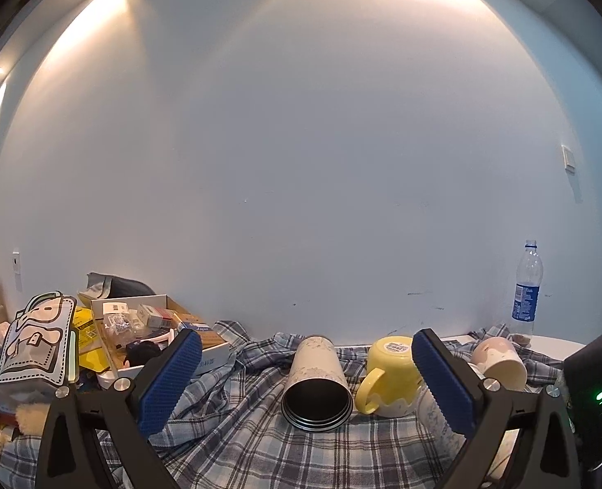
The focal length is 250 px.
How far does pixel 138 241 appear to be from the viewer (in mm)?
495

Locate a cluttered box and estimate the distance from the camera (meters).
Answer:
(152,333), 0.356 meters

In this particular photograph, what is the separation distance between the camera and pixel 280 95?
1.574 feet

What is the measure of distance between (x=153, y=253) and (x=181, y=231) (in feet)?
0.293

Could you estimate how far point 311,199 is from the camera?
49.1 centimetres

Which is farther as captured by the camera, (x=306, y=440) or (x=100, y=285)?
(x=100, y=285)

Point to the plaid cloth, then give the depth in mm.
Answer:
(267, 452), 204 mm

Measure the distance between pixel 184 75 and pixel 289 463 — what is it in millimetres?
765

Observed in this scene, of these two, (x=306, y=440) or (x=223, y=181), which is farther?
(x=223, y=181)

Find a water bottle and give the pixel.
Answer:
(528, 288)

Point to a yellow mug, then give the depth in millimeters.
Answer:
(390, 374), 263 millimeters

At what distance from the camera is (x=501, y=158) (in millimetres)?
476

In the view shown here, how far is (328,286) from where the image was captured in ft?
1.634

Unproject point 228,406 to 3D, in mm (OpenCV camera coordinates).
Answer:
(-95, 208, 269)

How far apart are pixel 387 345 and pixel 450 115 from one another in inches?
21.21

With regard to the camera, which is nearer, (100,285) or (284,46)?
(100,285)

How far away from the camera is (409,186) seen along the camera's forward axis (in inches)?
19.14

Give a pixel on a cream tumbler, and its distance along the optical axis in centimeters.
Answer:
(316, 386), 27.7 centimeters

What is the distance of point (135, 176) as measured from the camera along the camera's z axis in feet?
1.606

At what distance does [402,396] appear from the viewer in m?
0.257

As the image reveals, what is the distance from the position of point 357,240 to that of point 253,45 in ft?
1.757

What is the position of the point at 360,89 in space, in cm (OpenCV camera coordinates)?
(13.0, -34.6, 47.6)
